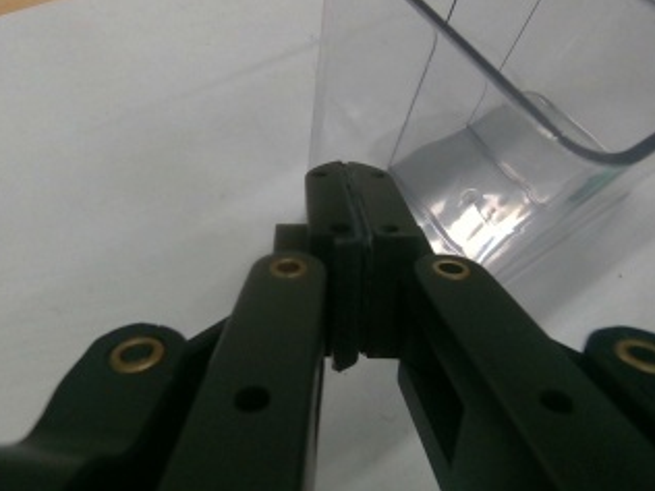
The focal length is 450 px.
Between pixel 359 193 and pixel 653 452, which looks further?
pixel 359 193

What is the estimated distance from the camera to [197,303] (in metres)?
0.144

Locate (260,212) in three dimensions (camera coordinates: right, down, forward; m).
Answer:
(-0.024, -0.012, 0.161)

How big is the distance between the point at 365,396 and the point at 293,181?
0.081m

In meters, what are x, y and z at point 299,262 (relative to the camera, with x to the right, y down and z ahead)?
(-0.005, 0.003, 0.083)

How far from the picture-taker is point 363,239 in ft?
0.292

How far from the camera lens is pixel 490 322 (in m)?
0.069

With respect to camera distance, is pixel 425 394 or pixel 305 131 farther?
pixel 305 131

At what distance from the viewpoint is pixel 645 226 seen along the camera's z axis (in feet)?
0.577

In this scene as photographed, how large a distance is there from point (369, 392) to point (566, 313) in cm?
7.5

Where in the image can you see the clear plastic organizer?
(537, 129)

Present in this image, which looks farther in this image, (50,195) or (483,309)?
(50,195)

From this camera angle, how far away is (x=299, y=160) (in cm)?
17.4

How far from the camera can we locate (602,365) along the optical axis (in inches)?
2.52

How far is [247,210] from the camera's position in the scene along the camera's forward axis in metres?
0.161

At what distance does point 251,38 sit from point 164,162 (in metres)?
0.076

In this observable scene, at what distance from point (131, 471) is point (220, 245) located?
108mm

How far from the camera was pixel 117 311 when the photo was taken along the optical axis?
139 millimetres
